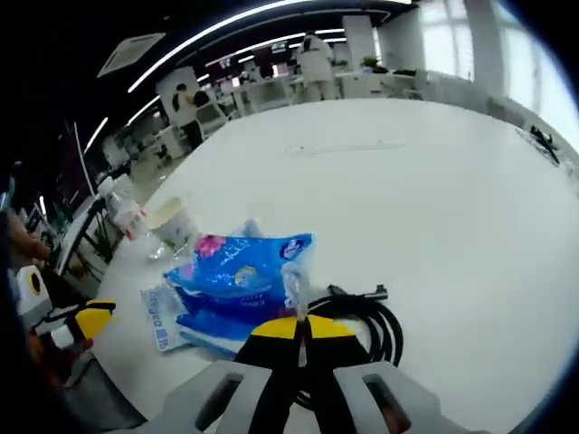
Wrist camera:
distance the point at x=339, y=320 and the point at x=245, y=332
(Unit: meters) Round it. 0.10 m
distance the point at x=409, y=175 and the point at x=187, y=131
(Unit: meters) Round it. 3.25 m
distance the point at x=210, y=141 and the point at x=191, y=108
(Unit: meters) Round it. 2.36 m
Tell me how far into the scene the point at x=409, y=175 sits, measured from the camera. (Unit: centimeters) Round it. 30 cm
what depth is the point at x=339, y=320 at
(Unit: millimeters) 172 mm
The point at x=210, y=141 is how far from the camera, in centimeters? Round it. 75 cm
